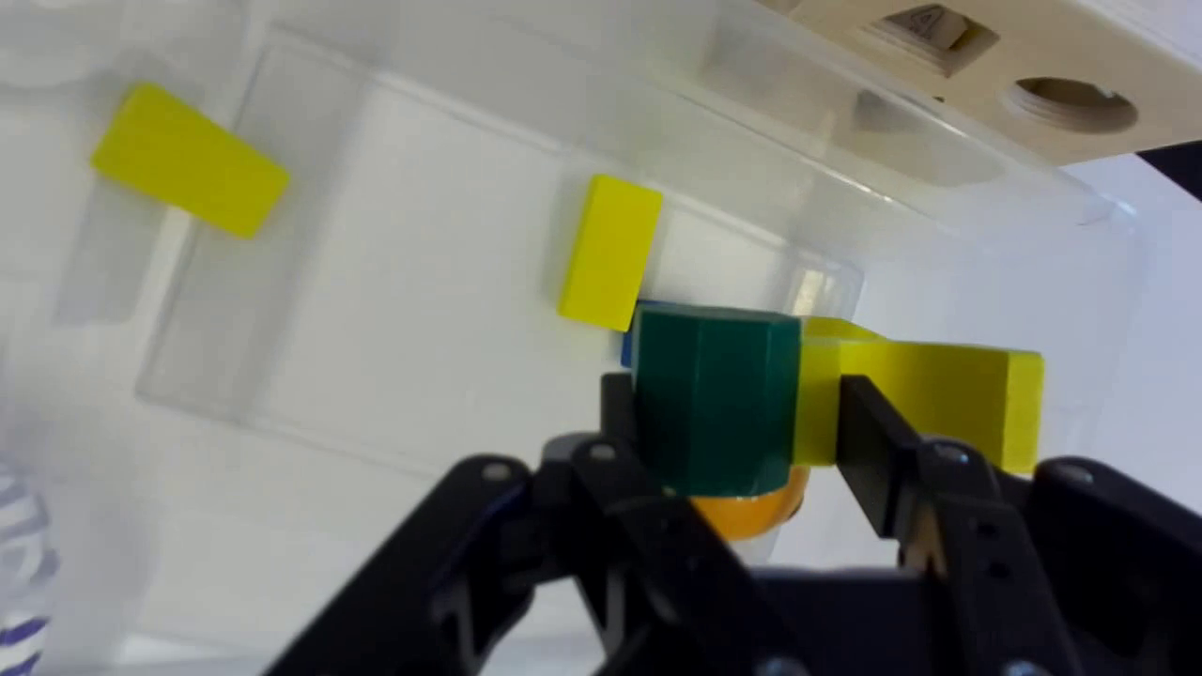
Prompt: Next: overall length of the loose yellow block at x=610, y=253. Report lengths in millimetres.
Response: 60

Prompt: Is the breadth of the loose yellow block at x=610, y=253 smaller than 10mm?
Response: No.

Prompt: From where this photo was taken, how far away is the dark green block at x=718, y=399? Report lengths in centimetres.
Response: 14.9

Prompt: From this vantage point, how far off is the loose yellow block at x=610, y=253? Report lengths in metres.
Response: 0.282

